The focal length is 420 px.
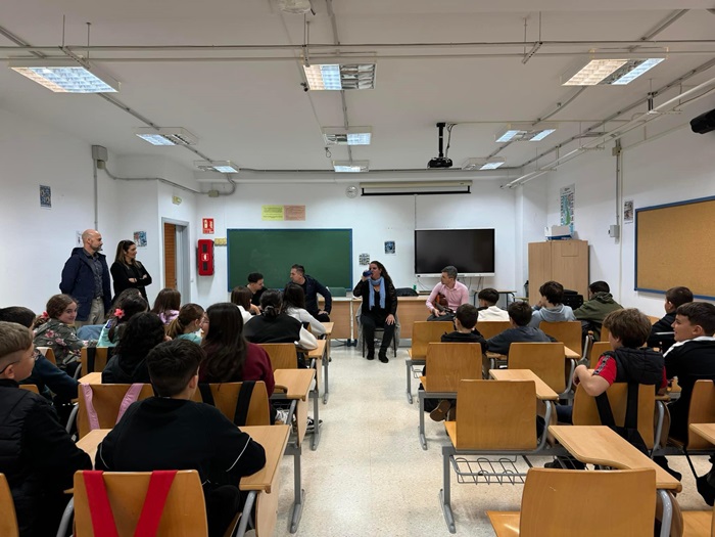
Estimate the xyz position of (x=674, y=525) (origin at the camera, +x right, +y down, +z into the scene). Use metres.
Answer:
(1.12, 0.90, 1.48)

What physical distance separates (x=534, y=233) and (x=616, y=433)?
706 cm

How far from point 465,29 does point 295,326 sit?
2.65m

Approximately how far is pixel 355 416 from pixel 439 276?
5124mm

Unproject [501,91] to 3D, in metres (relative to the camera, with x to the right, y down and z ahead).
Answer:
(1.48, -1.82, 4.33)

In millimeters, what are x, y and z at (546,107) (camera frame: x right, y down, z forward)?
(2197, -1859, 4875)

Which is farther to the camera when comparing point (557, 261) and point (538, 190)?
point (538, 190)

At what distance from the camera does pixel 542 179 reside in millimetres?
8438

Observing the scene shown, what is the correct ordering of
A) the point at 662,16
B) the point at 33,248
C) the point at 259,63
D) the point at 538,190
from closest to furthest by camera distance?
the point at 662,16 < the point at 259,63 < the point at 33,248 < the point at 538,190

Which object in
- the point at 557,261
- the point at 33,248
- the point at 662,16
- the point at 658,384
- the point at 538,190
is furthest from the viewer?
the point at 538,190

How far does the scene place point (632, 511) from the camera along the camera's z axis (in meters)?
1.31

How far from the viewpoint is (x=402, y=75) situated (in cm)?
389

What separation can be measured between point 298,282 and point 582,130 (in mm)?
4436

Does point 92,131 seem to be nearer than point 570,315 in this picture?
No

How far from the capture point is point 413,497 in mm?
2562

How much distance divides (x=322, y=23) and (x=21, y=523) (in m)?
3.19

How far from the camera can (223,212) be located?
868 cm

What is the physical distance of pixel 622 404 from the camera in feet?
7.13

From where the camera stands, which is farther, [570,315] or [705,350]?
[570,315]

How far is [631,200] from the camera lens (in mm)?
5656

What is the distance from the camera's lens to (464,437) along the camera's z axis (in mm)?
2229

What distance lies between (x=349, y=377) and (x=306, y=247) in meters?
4.05

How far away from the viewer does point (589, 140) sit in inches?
245
